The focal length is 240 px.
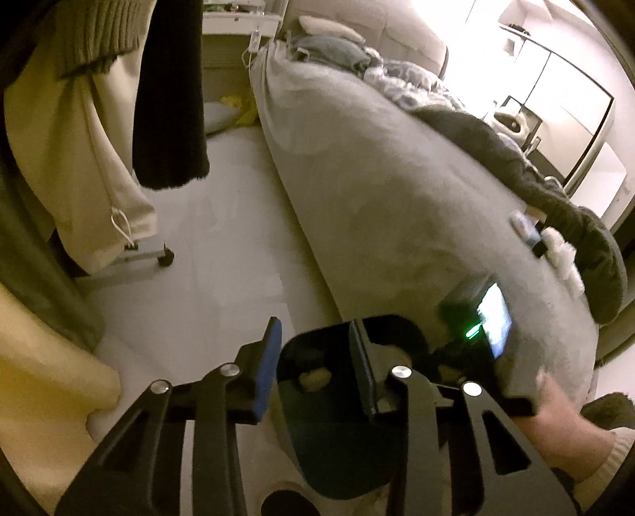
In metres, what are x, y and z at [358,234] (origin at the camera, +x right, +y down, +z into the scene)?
(0.079, -0.052, 0.439)

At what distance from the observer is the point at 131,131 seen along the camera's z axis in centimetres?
21.1

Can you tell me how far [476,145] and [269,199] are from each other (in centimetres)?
66.9

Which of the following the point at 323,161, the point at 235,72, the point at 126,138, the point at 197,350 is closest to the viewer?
the point at 126,138

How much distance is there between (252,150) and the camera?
993mm

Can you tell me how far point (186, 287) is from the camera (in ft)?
1.817

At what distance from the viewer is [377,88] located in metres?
0.646

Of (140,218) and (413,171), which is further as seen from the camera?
(413,171)

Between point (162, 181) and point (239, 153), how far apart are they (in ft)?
2.283

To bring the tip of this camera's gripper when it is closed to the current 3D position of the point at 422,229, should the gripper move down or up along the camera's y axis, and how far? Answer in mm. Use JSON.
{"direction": "up", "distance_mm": 83}

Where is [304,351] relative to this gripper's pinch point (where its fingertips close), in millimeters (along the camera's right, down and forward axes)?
(-12, 69, 141)

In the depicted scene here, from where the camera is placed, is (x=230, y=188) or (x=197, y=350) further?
(x=230, y=188)

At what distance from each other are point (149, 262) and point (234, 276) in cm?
25.3

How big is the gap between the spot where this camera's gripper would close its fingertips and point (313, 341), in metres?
0.163

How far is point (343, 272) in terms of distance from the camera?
1.631 ft

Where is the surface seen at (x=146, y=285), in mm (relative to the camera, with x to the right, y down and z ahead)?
(-437, 57, 520)

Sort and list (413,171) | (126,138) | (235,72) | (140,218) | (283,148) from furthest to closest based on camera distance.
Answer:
(235,72)
(283,148)
(413,171)
(140,218)
(126,138)

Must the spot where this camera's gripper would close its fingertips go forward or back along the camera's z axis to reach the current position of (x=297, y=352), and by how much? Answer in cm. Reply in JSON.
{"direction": "forward", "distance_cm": 13.7}

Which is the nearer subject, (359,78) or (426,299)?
(426,299)

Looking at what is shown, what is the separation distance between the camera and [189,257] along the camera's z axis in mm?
606

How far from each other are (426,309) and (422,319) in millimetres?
17

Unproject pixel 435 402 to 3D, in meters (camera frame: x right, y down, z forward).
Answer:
(0.040, 0.046, 0.064)

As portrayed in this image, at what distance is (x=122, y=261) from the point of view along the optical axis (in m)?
0.483

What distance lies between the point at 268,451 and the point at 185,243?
0.576m

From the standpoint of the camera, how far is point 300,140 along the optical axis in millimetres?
639

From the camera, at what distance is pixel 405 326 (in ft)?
1.088

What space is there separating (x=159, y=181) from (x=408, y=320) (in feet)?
1.530
